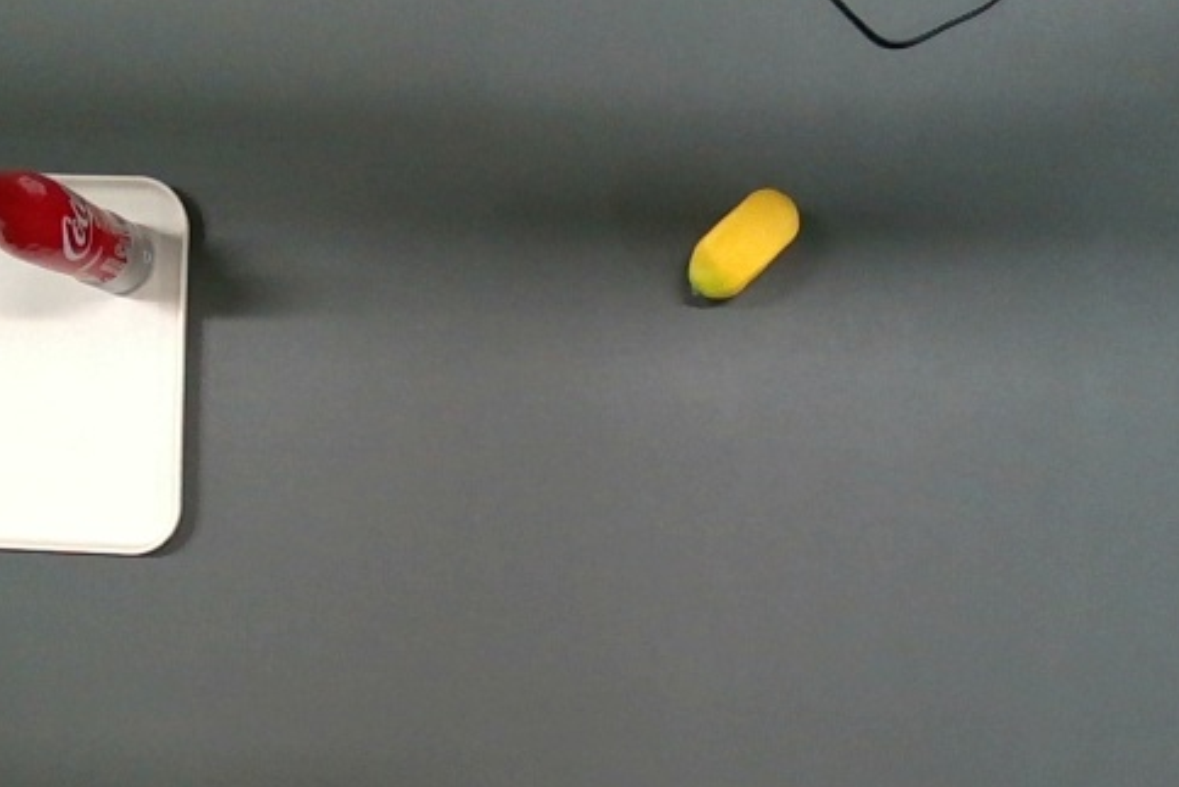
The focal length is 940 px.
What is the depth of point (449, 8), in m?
0.653
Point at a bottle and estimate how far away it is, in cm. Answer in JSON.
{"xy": [37, 218], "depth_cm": 53.8}
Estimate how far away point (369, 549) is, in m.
0.670
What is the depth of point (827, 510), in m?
0.660
